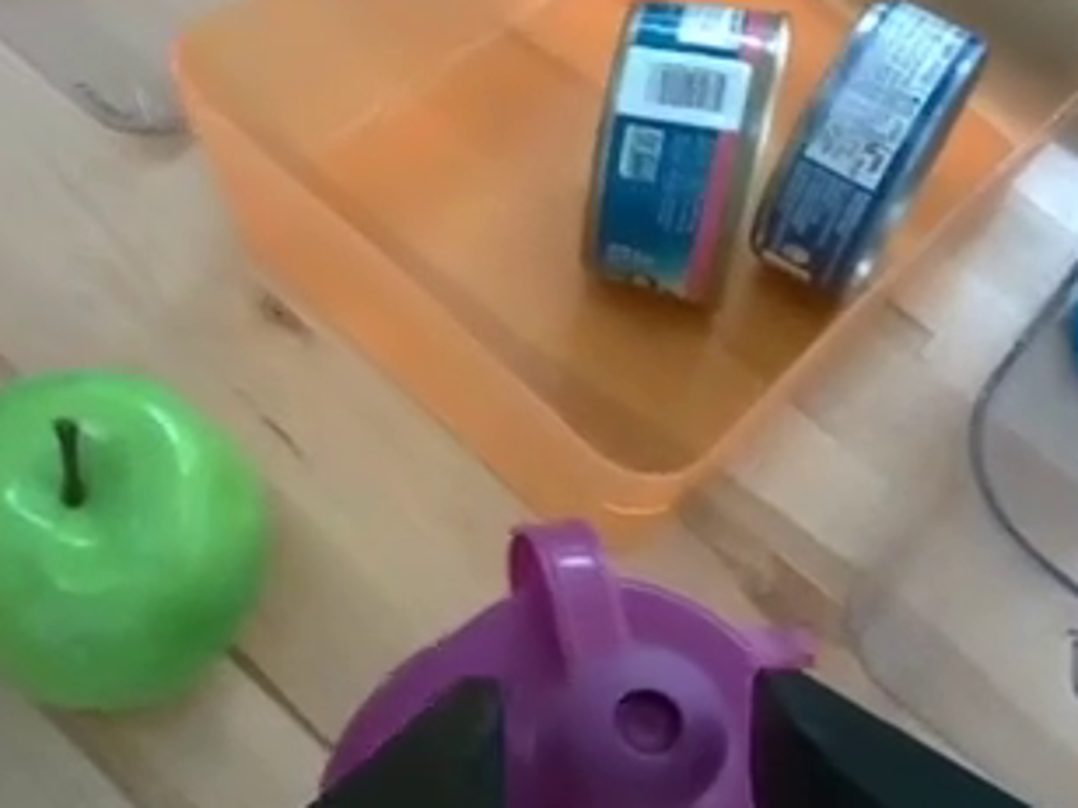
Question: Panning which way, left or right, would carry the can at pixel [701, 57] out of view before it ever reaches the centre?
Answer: Left

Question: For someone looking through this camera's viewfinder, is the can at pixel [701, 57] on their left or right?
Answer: Right

